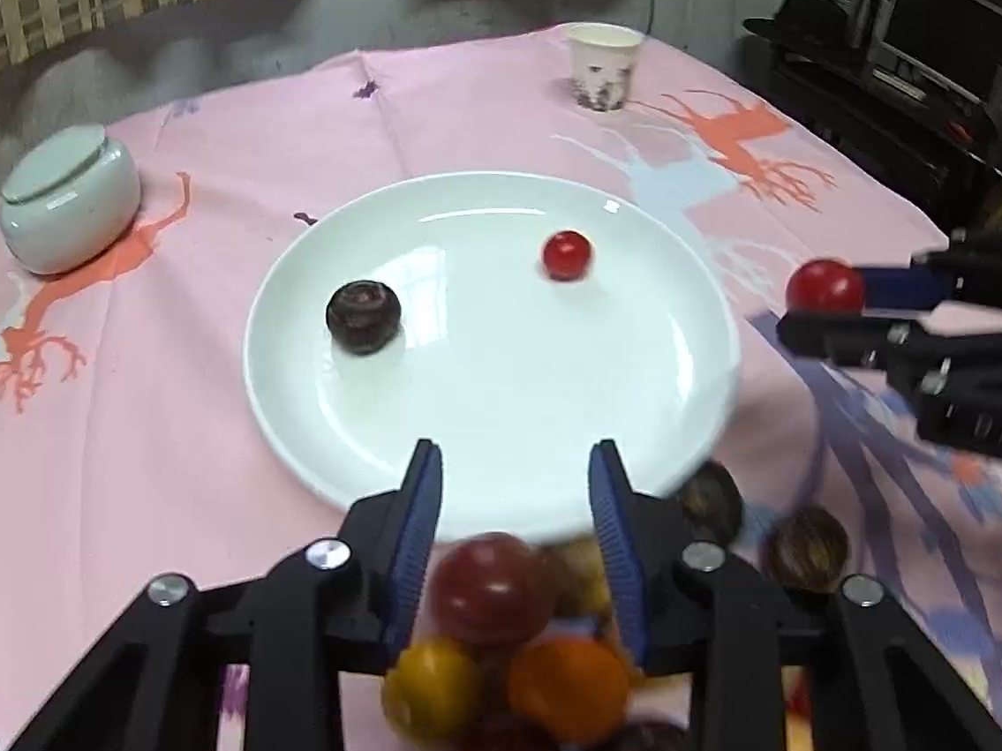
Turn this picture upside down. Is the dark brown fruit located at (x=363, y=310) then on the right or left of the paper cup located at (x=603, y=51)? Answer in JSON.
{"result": "right"}
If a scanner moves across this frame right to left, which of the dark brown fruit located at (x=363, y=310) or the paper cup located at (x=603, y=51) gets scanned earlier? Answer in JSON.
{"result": "the paper cup"}
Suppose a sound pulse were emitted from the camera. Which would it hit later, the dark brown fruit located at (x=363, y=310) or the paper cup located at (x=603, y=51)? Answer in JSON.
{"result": "the paper cup"}
